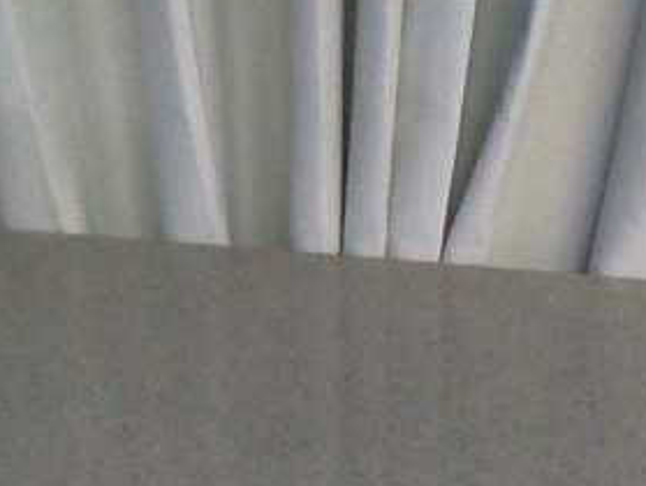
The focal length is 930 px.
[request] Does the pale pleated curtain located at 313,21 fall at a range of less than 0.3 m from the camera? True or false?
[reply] False
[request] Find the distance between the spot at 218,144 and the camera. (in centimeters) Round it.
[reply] 69 cm
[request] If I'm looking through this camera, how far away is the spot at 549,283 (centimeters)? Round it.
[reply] 65 cm
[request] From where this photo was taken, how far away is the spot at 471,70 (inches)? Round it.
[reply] 24 in
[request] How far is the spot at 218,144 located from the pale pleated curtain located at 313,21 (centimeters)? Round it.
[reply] 13 cm
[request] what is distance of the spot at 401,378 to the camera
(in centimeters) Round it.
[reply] 54 cm
